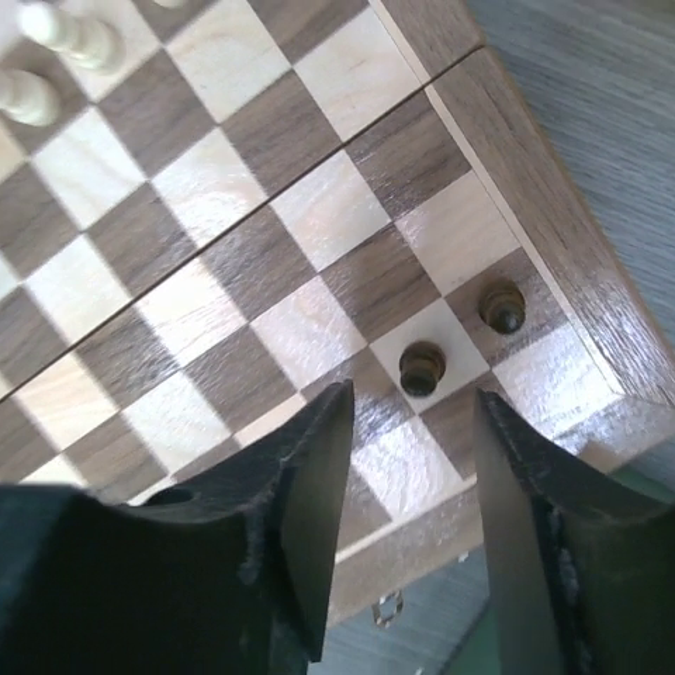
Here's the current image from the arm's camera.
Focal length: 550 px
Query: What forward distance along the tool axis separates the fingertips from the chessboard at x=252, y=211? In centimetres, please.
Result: 6.6
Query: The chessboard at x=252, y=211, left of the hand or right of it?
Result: left
